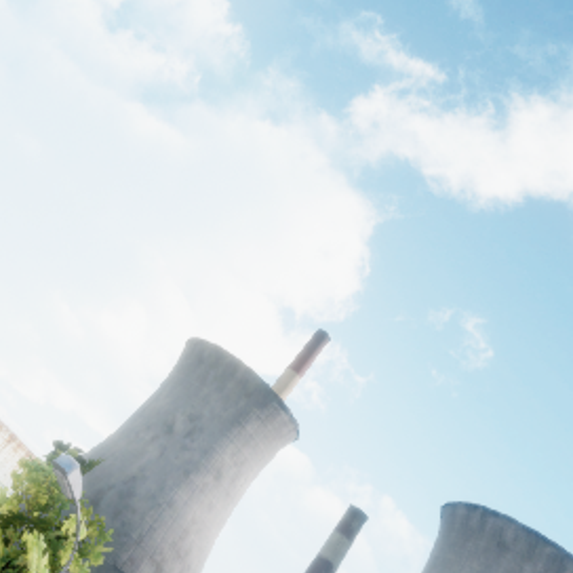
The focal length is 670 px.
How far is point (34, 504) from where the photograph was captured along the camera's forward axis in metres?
18.6

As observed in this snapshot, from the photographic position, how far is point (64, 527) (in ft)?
60.8

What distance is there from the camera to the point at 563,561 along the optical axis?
84907mm

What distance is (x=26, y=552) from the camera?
17610 millimetres

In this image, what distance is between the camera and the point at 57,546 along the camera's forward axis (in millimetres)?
18066

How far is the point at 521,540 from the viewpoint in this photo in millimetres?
86669
